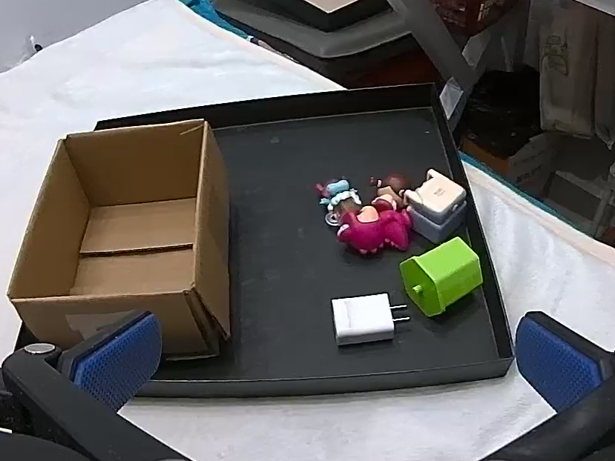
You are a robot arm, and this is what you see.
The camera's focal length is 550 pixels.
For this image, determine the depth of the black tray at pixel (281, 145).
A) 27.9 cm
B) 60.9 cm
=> B
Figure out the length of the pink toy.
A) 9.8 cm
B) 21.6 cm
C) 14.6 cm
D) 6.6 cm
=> D
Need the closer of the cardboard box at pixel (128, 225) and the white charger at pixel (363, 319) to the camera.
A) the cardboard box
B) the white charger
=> B
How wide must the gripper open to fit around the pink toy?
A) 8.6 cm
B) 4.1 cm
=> B
